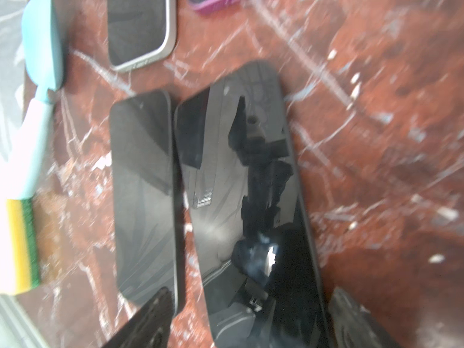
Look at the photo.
* **end effector tip to the marble near [415, 116] distance:** 10.2 centimeters.
* **gripper approach offset of the black phone near [251, 228]:** 2.5 centimeters.
* **gripper-frame vertical shift to the black phone near [251, 228]:** 1.7 centimeters up.
* **TCP lateral offset to the black phone near [251, 228]:** 0.3 centimeters to the right.
